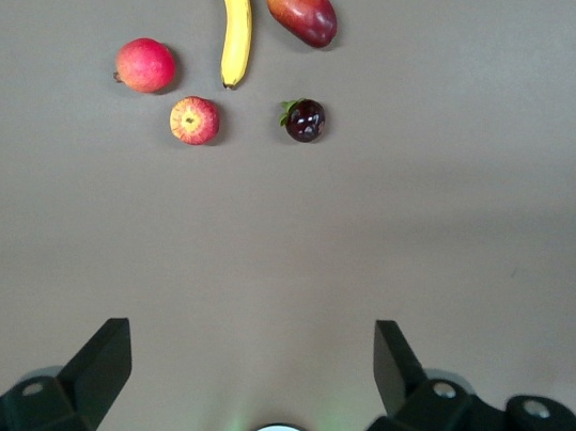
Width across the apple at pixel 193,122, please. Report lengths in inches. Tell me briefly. Measured across, the apple at pixel 193,122 comes to 2.7 inches.
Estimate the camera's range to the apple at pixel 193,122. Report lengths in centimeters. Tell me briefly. The range from the camera to the apple at pixel 193,122 is 57.3 centimeters.
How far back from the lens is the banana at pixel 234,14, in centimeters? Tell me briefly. Looking through the camera, the banana at pixel 234,14 is about 57.0 centimeters away.
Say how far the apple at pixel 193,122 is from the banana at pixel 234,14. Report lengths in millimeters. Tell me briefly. The distance from the apple at pixel 193,122 to the banana at pixel 234,14 is 159 millimeters.
